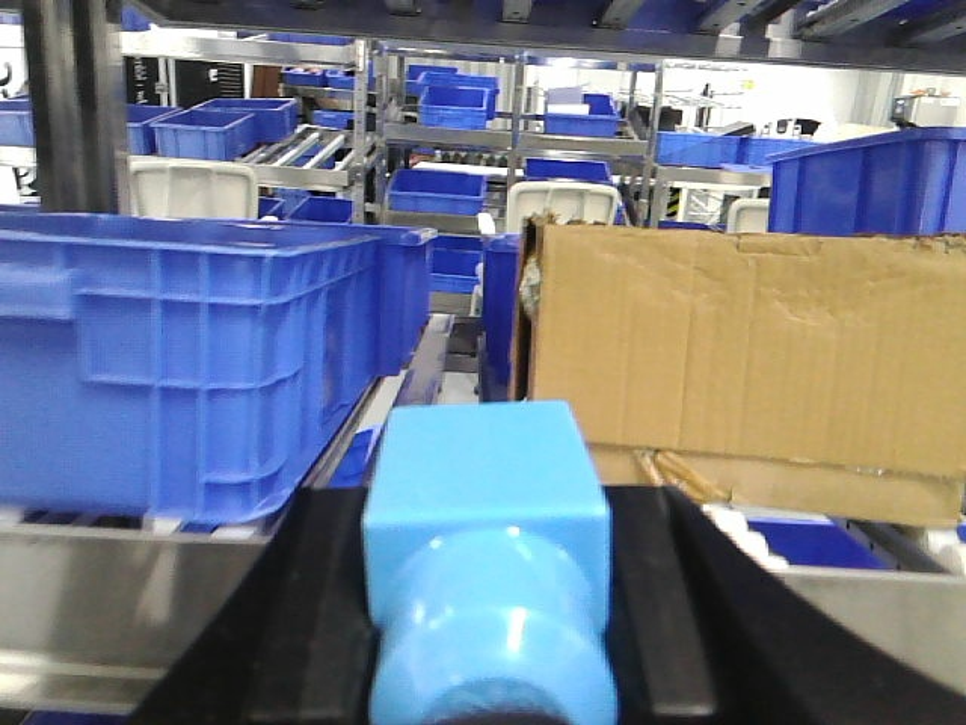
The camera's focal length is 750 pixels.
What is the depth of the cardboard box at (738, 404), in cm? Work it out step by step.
Physical size ≈ 18.4 cm
Edges: (735, 499), (745, 235)
Apparent size = √((745 − 735)² + (499 − 235)²) = 264 px
Depth = focal length × physical size ÷ apparent size = 750 × 18.4 ÷ 264 = 52.3 cm
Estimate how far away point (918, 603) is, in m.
0.390
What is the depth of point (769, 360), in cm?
50.4
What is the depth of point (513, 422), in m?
0.110
